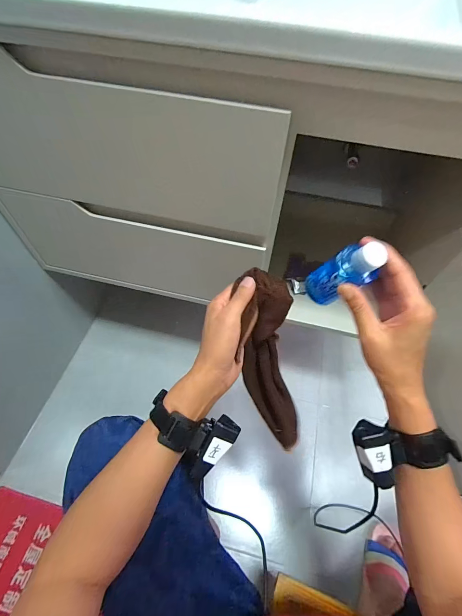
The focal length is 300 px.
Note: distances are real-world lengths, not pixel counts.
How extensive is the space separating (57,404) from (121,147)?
28.69 inches

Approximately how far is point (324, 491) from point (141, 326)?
2.406ft

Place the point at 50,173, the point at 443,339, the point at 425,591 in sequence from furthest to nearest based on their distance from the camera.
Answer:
the point at 50,173 > the point at 443,339 > the point at 425,591

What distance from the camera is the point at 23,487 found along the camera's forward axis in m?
0.791

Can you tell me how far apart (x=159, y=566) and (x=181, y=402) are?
20.4cm

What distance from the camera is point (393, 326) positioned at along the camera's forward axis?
29.9cm

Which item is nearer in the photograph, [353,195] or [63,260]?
[63,260]

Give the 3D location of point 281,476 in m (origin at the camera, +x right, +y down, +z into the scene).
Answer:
(0.136, 0.453, 0.795)

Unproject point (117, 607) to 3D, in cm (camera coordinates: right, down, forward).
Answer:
(-11.7, 30.7, 30.4)

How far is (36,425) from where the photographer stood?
82.1 cm

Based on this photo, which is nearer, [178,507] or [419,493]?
[419,493]

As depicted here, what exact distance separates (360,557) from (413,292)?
736mm

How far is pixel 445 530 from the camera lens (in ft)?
1.016

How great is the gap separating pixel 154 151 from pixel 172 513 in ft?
2.593

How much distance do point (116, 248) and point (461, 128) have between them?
0.689 m

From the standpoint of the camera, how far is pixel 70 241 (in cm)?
66.2

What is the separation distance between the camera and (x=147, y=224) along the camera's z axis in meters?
0.542

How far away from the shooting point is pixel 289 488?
783 millimetres

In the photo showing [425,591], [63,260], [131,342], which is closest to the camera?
[425,591]

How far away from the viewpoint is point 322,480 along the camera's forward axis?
0.800m

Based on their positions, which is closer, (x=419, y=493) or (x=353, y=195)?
(x=419, y=493)

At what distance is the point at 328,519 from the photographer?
0.729 metres

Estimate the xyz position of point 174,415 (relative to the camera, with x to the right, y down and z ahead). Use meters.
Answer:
(-0.060, 0.116, 0.319)
